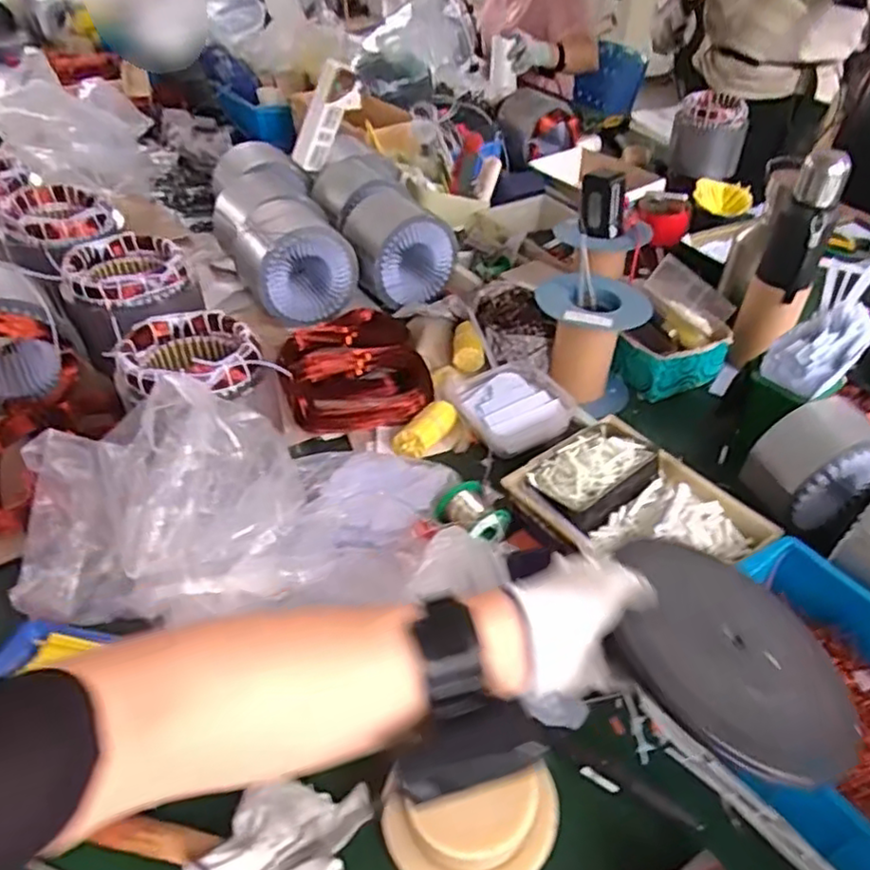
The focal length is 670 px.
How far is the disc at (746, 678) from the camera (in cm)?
44.9
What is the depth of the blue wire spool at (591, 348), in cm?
94.0
